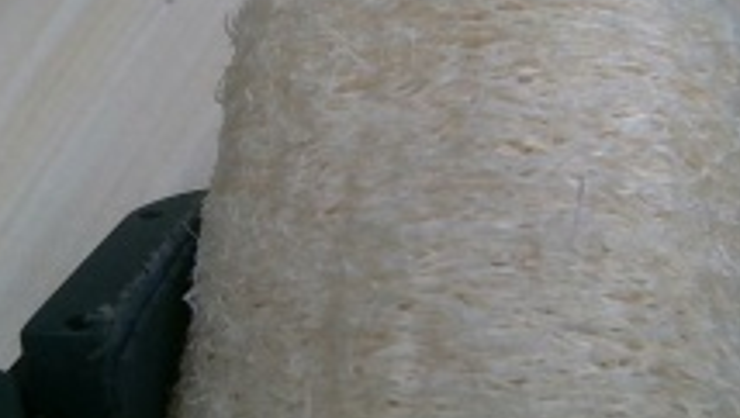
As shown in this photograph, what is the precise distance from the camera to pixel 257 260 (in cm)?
6.9

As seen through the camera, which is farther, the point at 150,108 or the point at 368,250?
the point at 150,108

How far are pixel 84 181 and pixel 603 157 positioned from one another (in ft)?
0.377

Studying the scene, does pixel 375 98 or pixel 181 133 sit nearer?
pixel 375 98

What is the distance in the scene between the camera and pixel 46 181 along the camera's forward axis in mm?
150

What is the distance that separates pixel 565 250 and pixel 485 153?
0.035ft

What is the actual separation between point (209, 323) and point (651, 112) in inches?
1.79

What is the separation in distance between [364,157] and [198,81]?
104 millimetres

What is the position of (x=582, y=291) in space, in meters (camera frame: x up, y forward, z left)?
(-0.007, 0.061, -0.017)

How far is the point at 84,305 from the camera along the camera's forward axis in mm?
71

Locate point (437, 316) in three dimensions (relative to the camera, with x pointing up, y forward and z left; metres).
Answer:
(-0.009, 0.060, -0.005)

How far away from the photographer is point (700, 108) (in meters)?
0.071

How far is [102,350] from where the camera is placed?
67 mm

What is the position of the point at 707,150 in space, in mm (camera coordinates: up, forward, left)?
(6, 70, -32)

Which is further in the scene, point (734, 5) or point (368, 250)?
point (734, 5)

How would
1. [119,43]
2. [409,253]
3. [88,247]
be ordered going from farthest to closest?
[119,43] > [88,247] > [409,253]

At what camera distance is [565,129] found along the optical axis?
6.5 cm

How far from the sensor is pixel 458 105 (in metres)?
0.066

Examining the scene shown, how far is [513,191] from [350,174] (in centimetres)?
1.4

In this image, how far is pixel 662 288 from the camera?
0.208 feet

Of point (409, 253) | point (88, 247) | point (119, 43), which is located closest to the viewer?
point (409, 253)

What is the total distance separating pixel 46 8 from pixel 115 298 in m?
0.121

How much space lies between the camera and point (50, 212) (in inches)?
5.82
